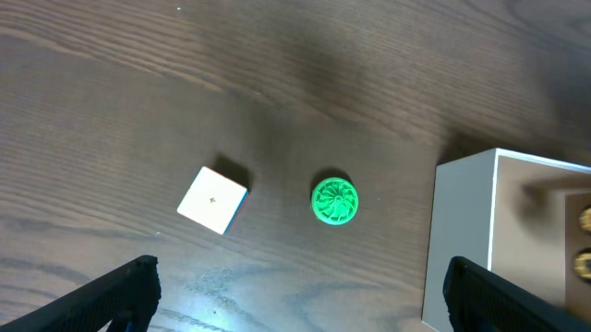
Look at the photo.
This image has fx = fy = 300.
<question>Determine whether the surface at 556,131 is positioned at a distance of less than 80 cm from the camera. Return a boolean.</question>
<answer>true</answer>
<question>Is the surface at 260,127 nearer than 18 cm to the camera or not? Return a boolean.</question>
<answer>false</answer>
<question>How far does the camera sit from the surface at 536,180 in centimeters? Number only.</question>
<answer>36.3</answer>
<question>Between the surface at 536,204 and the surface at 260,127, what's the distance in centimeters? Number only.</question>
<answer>36.5</answer>
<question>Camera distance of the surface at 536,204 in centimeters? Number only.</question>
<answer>38.2</answer>
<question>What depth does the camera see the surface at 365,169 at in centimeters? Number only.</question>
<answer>36.7</answer>
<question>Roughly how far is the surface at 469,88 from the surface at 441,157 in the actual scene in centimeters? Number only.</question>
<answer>10.9</answer>
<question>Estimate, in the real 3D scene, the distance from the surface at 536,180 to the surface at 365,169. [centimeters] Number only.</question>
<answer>21.1</answer>
